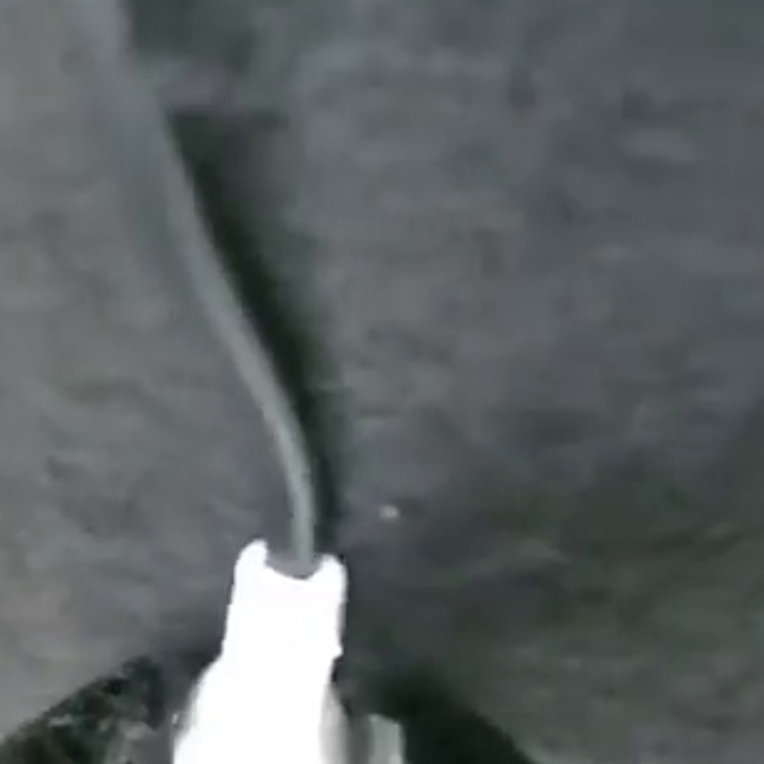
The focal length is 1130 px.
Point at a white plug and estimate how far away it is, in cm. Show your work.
Pixel: (272, 747)
Edges: (184, 712), (346, 724)
Size in pixels = sqrt((346 - 184)^2 + (724 - 712)^2) = 162 px
Real size ≈ 1.7 cm
Depth = focal length * real size / size in pixels = 1130 * 1.7 / 162 = 11.9 cm
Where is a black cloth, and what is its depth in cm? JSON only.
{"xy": [722, 344], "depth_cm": 7.3}
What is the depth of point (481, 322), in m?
0.076
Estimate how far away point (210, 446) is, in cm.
9.3
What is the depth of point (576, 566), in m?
0.094
